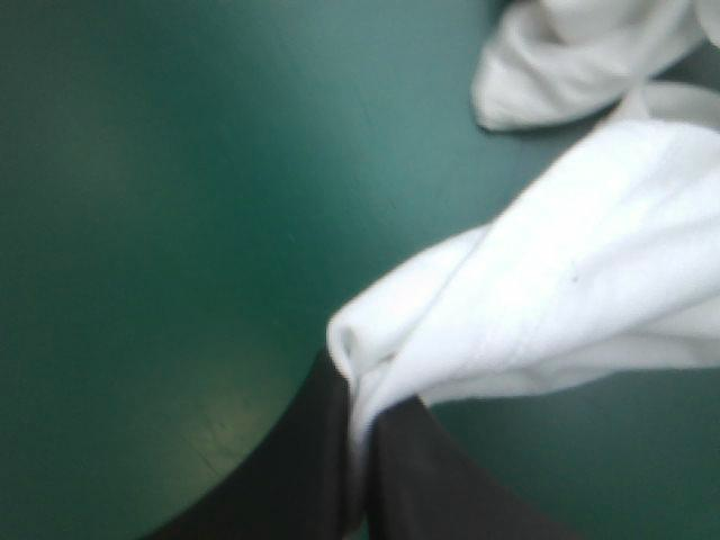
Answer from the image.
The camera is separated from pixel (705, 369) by 23.2 cm.
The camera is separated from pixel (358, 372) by 10.5 cm.
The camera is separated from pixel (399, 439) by 8.1 cm.
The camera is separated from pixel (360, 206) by 25.7 cm.
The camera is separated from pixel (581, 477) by 23.9 cm.
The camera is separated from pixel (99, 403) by 27.7 cm.
